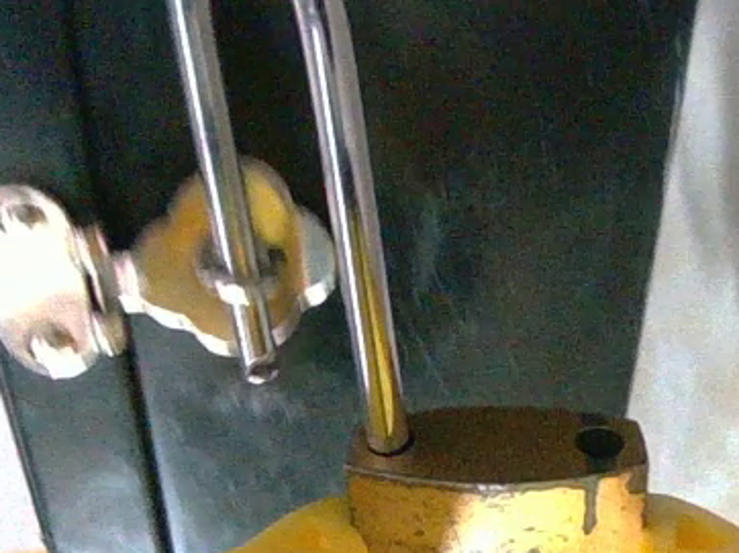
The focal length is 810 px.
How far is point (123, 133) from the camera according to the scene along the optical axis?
0.09m

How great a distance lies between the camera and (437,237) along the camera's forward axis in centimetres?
10.4

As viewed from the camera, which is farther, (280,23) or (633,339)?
(633,339)

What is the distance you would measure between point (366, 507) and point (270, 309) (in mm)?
26

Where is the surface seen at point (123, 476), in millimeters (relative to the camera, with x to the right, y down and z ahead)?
(-32, 27, 113)

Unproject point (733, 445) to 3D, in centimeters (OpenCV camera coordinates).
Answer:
(4.5, 2.1, 9.5)

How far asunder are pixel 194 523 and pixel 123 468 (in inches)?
0.58

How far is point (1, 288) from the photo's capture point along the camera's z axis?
0.09 metres

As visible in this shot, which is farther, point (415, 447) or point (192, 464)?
point (192, 464)

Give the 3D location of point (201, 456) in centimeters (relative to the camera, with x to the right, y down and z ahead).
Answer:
(-2.3, 2.4, 11.4)

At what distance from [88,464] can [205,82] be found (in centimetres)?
5.7

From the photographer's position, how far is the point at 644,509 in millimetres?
81

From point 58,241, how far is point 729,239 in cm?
7.6

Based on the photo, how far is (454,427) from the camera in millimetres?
89

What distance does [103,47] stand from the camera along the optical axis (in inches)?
3.31

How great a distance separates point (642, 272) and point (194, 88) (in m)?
0.07

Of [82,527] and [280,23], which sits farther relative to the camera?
[82,527]

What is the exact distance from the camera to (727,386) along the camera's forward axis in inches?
3.74

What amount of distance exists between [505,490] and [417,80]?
0.05 m

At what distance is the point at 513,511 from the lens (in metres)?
0.08

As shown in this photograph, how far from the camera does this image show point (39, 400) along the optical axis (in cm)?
10.4
